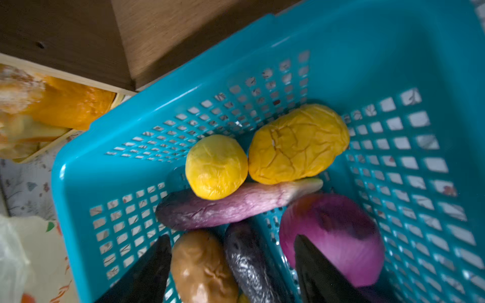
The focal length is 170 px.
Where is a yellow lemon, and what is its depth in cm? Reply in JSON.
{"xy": [297, 145], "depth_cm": 13.1}
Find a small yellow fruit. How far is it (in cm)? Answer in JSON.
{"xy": [216, 165], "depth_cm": 13.8}
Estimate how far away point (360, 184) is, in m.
0.146
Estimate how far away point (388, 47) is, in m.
0.078
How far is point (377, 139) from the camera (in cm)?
11.0
